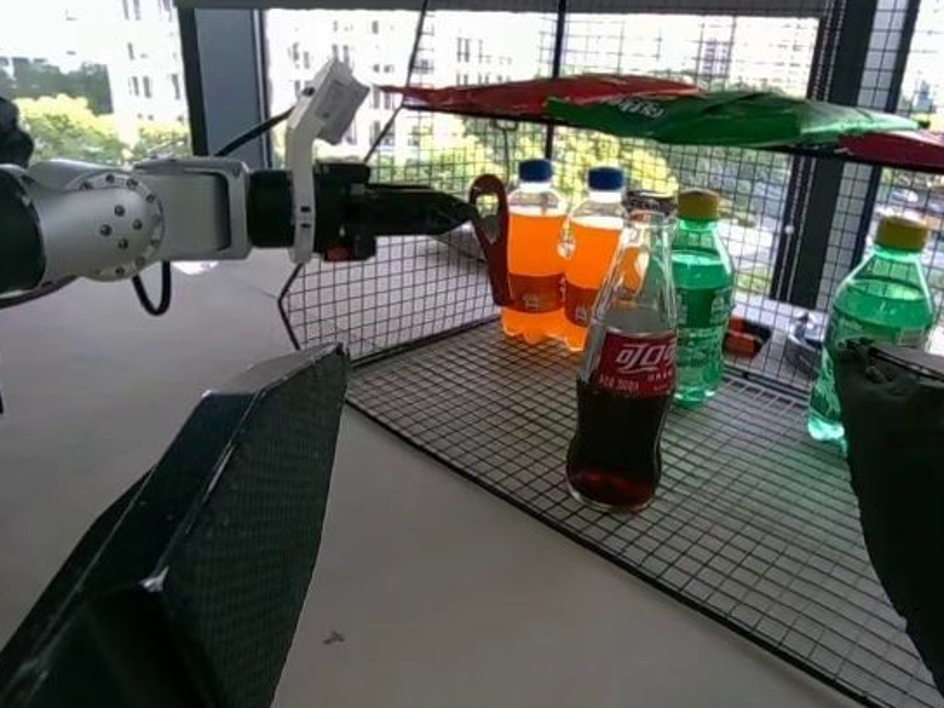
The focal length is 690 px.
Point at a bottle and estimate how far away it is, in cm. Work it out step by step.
Location: (701, 264)
Opposite edges: (700, 189), (706, 396)
Span in pixels = √((706 - 700)² + (396 - 189)²) = 207 px
Real span ≈ 15.3 cm
Distance = focal length × real span / span in pixels = 690 × 15.3 / 207 = 51.0 cm
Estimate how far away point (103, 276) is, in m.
0.367
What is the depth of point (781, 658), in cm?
30.3
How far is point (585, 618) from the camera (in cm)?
32.3
